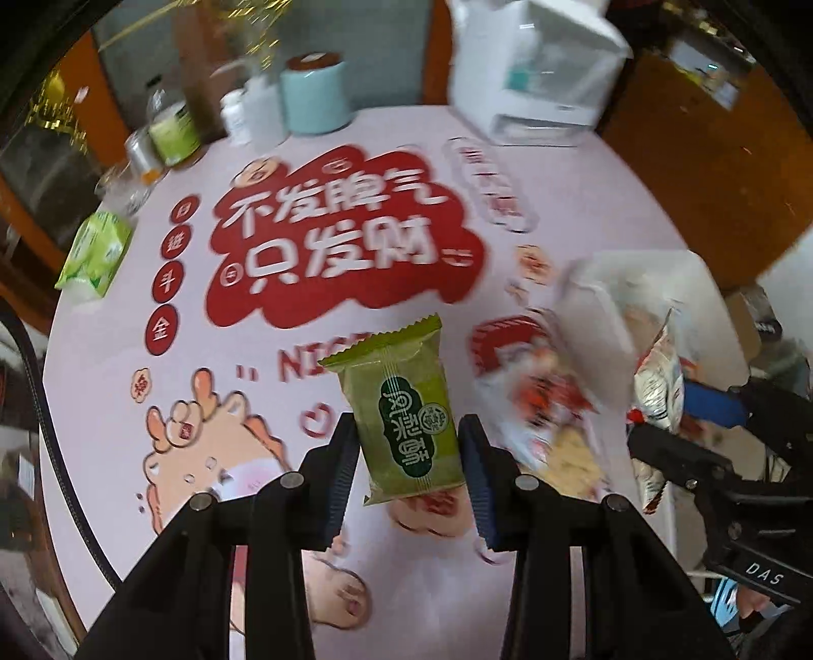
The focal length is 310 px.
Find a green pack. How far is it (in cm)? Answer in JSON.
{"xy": [391, 376], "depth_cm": 11.5}
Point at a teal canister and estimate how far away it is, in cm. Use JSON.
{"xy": [314, 99], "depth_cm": 35.5}
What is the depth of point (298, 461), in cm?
24.3
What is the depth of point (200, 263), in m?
0.31
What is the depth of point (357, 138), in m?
0.42
